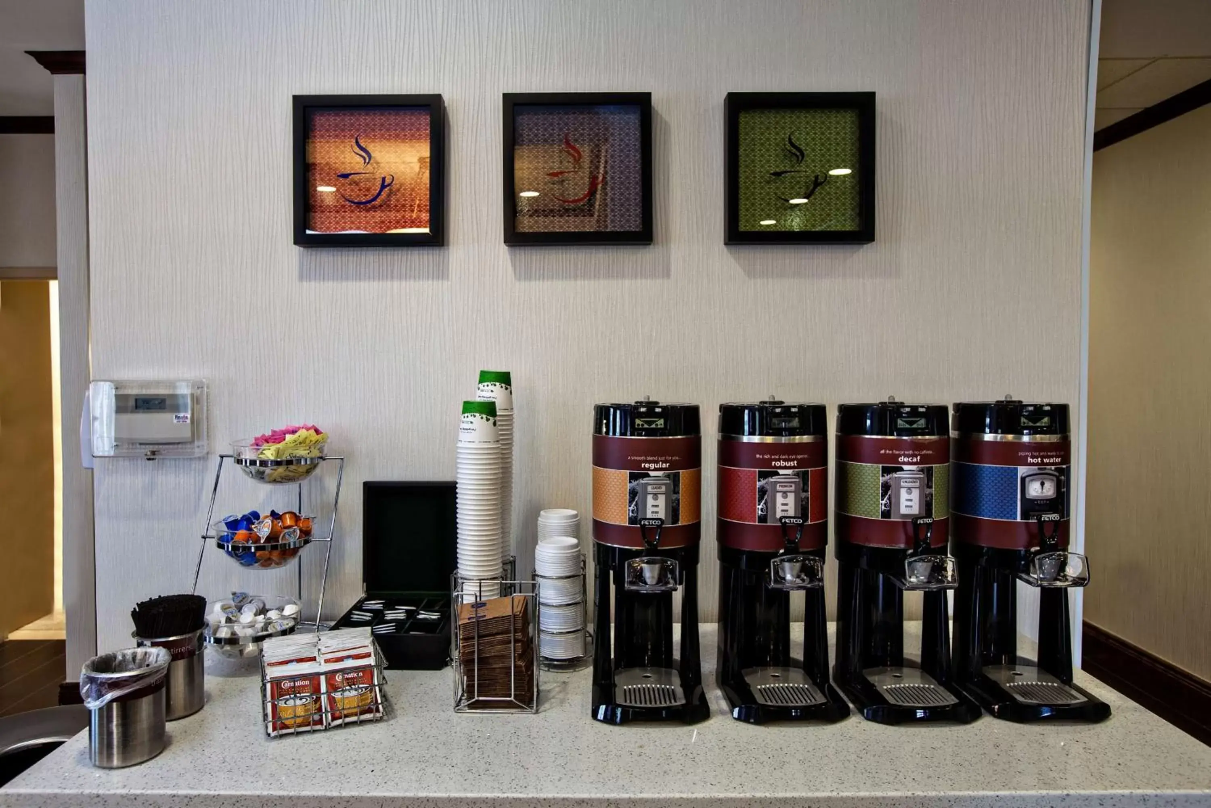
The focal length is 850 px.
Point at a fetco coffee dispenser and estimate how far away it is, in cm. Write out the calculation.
Position in the image: (647, 562)
Opposite edges: (647, 400), (647, 720)
Size in pixels = 720 − 400 = 320 px
True size ≈ 59.3 cm
Distance = focal length × true size / size in pixels = 850 × 59.3 / 320 = 157.5 cm
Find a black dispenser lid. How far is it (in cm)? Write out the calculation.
Position in the image: (773, 419)
Opposite edges: (719, 419), (827, 419)
Size in pixels = 827 − 719 = 108 px
True size ≈ 19.8 cm
Distance = focal length × true size / size in pixels = 850 × 19.8 / 108 = 155.8 cm
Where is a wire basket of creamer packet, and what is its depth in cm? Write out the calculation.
Position in the image: (320, 681)
Opposite edges: (262, 694), (382, 666)
Size in pixels = √((382 − 262)² + (694 − 666)²) = 123 px
True size ≈ 22.0 cm
Distance = focal length × true size / size in pixels = 850 × 22.0 / 123 = 152.0 cm
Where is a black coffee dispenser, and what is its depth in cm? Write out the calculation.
Position in the image: (1011, 554)
Opposite edges: (1006, 399), (1026, 718)
Size in pixels = √((1026 − 1006)² + (718 − 399)²) = 320 px
True size ≈ 59.8 cm
Distance = focal length × true size / size in pixels = 850 × 59.8 / 320 = 158.8 cm
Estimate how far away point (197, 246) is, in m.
2.02
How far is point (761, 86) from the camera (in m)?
2.02
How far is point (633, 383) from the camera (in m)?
2.04
